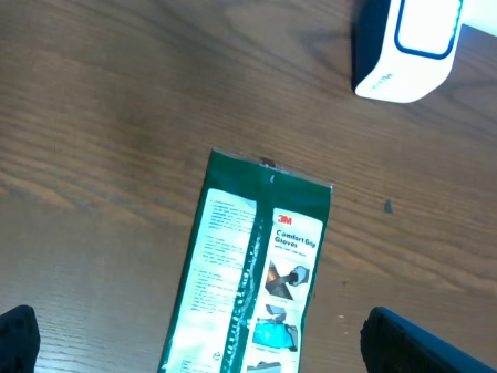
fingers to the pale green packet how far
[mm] 266 mm
